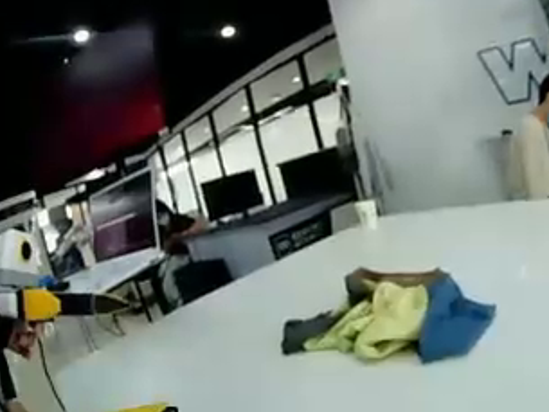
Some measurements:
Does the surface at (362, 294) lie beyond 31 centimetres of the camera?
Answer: yep
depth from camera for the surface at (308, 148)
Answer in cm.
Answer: It's 444.8 centimetres away.
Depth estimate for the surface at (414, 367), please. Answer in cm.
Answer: It's about 36.2 centimetres away.
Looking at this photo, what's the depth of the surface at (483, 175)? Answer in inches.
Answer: It's about 98.9 inches away.
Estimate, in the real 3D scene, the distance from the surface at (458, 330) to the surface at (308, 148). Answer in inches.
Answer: It's about 163.5 inches.
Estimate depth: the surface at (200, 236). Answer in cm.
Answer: Its depth is about 316.9 centimetres.
